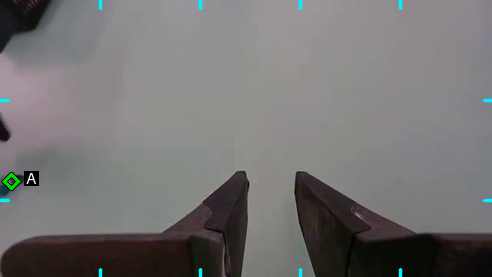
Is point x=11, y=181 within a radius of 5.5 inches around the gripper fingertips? No
